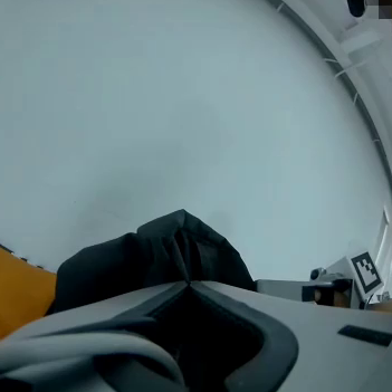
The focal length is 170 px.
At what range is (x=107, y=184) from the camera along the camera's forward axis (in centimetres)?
52.3

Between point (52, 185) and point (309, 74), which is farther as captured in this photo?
point (309, 74)

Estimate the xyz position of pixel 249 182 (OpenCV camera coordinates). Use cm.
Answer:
(24.5, -6.2, 75.5)

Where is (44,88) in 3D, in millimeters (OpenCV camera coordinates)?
(-523, -383, 399)

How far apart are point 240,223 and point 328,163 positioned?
3.030ft

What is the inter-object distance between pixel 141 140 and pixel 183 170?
19.0 centimetres

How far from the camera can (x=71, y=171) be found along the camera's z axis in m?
0.47

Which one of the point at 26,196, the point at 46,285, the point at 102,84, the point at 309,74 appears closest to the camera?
the point at 46,285

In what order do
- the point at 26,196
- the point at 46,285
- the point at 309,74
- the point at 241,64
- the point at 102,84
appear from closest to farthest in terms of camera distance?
the point at 46,285, the point at 26,196, the point at 102,84, the point at 241,64, the point at 309,74

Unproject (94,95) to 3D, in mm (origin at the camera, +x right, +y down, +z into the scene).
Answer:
(-350, -357, 482)

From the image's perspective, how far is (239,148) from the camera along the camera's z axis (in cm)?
73.0

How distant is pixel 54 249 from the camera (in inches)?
17.62

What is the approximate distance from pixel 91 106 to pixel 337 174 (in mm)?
1630

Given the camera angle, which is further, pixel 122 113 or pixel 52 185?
pixel 122 113

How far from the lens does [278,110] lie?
2.752 feet

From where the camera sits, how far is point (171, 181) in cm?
61.2

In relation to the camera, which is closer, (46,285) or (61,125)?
(46,285)

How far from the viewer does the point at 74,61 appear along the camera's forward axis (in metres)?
0.43

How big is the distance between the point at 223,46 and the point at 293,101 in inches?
20.77

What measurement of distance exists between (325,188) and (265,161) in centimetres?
63.7

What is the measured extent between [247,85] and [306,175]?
0.63 meters

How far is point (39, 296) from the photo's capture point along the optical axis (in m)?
0.30

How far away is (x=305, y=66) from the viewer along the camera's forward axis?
3.236 feet
